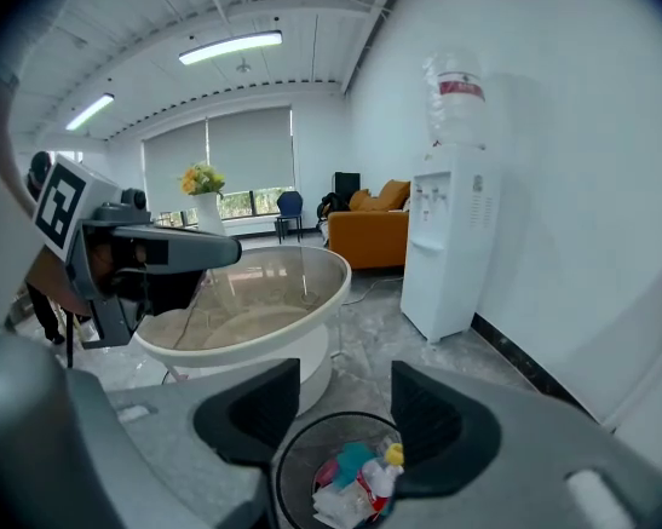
Q1. Estimate the camera's range to the spot at [331, 322].
A1. around 0.97 metres

Q2. Tell me how far into the scene the orange sofa seen at [374, 236] sits, measured from the camera.
A2. around 1.25 metres

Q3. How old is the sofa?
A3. Can't tell from the photo

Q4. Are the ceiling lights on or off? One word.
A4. On

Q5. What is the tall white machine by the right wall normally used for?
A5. Dispensing drinking water

Q6. how far away is the spot at [372, 417] from the camera in this shot
A6. around 0.46 metres

